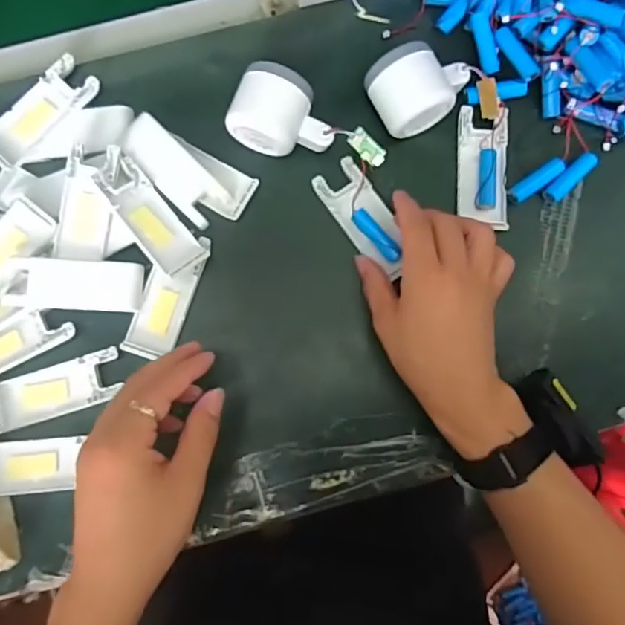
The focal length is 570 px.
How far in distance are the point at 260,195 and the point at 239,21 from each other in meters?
0.161

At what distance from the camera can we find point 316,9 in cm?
48.1

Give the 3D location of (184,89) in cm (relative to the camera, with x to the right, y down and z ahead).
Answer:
(-11.4, -19.9, 49.4)

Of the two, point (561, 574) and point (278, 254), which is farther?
point (278, 254)

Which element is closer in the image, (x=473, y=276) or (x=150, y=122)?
(x=473, y=276)

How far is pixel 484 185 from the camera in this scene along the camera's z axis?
0.461 m

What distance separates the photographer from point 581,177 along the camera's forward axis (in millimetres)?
468

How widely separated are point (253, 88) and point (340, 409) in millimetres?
259

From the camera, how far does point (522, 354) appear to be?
1.484 feet

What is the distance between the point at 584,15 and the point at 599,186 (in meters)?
0.133

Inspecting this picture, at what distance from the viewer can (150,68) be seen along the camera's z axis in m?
0.479

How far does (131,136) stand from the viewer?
452mm

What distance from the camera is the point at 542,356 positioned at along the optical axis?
454 millimetres

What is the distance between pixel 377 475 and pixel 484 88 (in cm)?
32.5

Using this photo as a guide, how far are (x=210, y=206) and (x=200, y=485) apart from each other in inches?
8.89

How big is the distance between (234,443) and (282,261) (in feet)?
0.492

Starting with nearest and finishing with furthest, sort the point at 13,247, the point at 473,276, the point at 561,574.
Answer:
the point at 561,574 → the point at 473,276 → the point at 13,247

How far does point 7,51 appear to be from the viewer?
18.55 inches

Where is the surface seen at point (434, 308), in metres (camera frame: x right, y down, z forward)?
(0.082, -0.003, 0.388)

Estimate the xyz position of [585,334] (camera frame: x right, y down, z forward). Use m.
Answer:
(0.217, 0.016, 0.460)

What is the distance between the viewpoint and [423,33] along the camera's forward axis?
48.2cm

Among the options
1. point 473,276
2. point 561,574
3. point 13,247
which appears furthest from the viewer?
point 13,247

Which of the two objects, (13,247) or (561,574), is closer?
(561,574)
